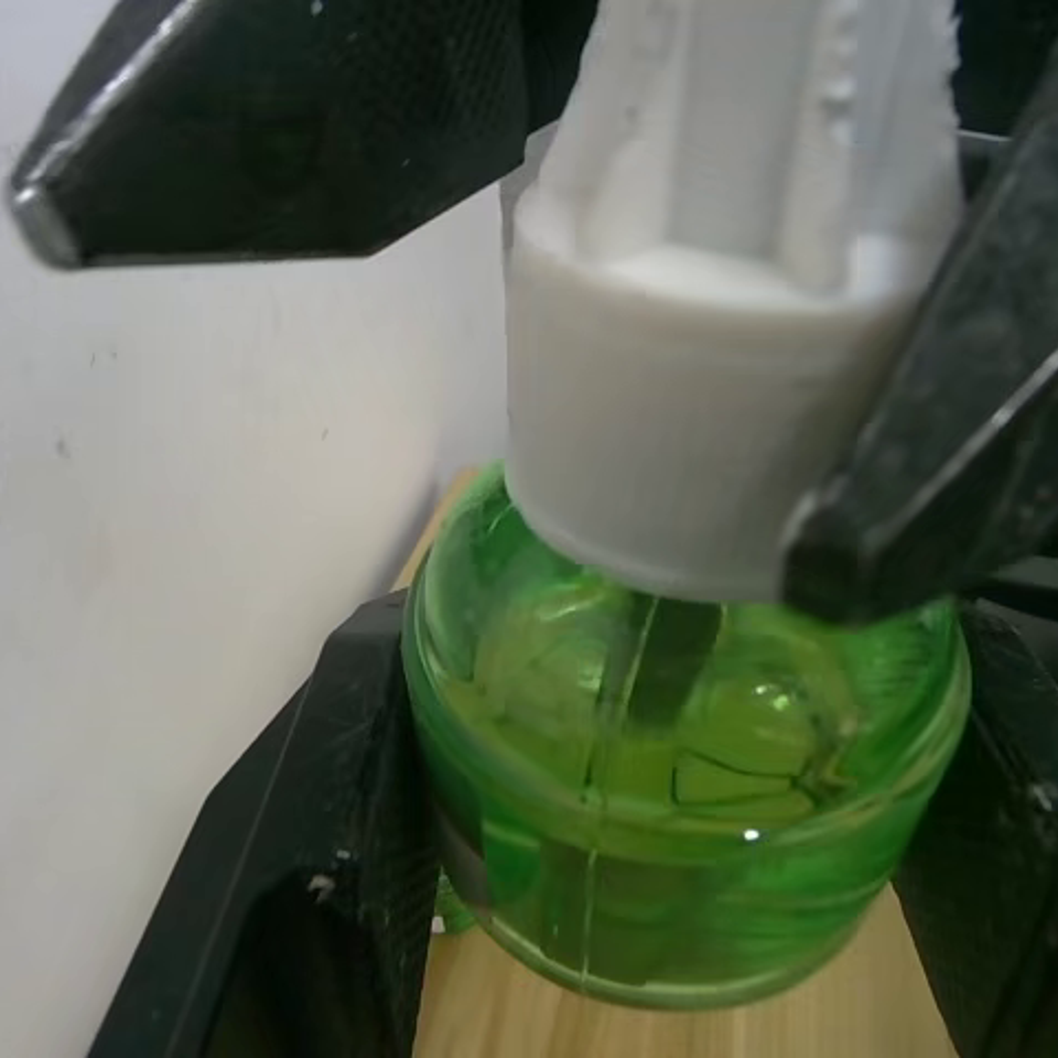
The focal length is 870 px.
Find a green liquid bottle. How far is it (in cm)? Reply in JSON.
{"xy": [651, 876], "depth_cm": 5.9}
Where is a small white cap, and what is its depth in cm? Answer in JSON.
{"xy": [651, 424], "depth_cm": 5.1}
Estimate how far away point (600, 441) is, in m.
0.05
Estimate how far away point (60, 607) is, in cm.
27.8
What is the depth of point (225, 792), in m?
0.06
